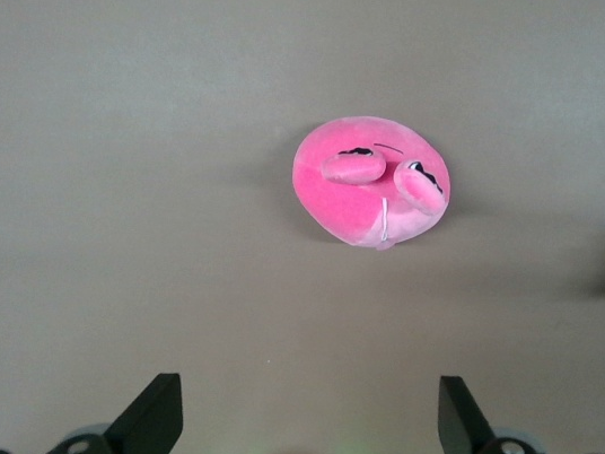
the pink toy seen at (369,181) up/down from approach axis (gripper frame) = Up by 0.094 meters.
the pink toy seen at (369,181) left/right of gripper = Right.
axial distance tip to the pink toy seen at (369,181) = 0.262 meters.
